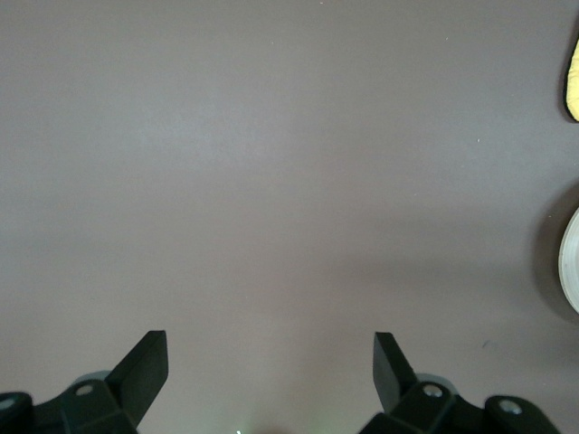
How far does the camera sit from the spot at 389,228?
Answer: 63.8 centimetres
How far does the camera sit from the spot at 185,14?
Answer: 60.5 centimetres
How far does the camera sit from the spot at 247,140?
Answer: 63.0 centimetres
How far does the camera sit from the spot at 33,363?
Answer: 72.0 centimetres
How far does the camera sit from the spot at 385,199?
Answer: 63.1 centimetres
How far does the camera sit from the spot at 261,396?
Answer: 70.1 centimetres
